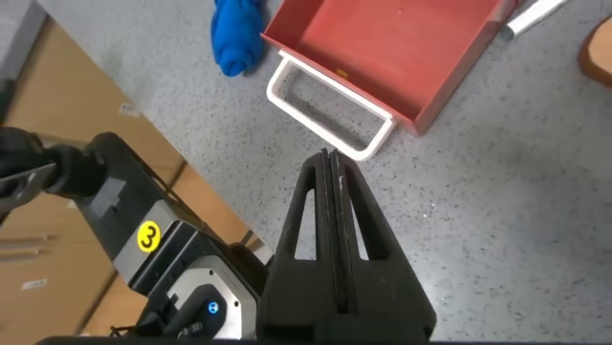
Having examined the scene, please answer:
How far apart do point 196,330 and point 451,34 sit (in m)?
0.499

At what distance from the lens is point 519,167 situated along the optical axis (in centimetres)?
27.6

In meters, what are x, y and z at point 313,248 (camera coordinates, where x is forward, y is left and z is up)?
(0.352, -0.011, -0.082)

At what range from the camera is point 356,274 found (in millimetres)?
71

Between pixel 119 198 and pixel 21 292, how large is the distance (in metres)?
1.202

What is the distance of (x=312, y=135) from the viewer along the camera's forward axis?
371 mm

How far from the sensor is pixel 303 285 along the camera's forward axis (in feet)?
0.229

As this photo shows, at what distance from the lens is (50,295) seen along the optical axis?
1.387m

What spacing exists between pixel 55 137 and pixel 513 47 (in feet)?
3.905

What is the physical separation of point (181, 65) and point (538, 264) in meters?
0.514

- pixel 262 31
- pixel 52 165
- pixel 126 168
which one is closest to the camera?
pixel 262 31

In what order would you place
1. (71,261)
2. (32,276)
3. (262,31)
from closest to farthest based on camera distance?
(262,31)
(32,276)
(71,261)

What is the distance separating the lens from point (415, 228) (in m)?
0.309

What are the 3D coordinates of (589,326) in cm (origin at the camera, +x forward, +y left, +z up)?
(24.4, -22.6, -11.9)

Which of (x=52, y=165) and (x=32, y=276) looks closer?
(x=52, y=165)

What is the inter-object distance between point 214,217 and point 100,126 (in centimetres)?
52.4

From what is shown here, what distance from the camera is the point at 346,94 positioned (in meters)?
0.304

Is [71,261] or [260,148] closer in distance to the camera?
[260,148]

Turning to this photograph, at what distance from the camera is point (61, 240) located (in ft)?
4.106

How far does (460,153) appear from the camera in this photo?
0.299 meters

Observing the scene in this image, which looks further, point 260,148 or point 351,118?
point 260,148

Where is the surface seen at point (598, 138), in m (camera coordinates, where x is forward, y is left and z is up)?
(0.255, -0.244, 0.031)

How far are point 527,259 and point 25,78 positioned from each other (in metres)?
1.129
